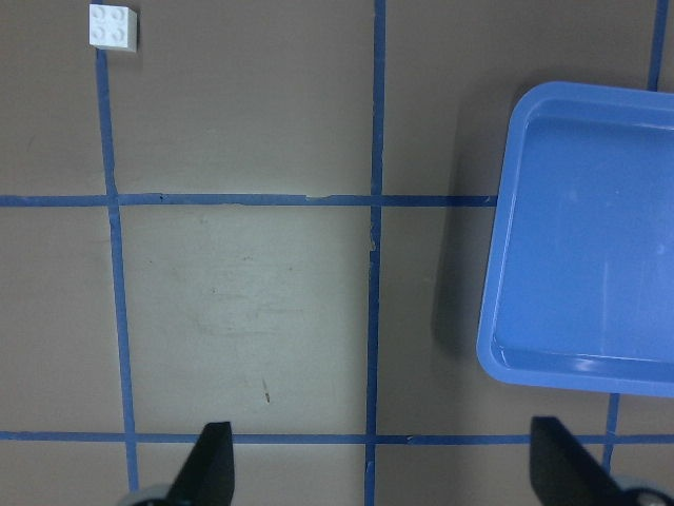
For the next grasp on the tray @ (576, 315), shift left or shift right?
Right.
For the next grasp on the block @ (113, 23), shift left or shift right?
Left.
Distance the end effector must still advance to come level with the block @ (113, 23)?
Approximately 26.5 centimetres.
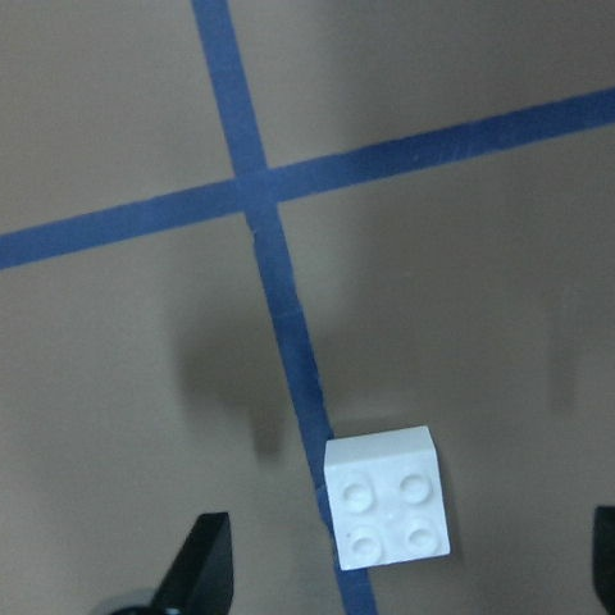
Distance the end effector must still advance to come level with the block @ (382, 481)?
Approximately 0.9 centimetres.
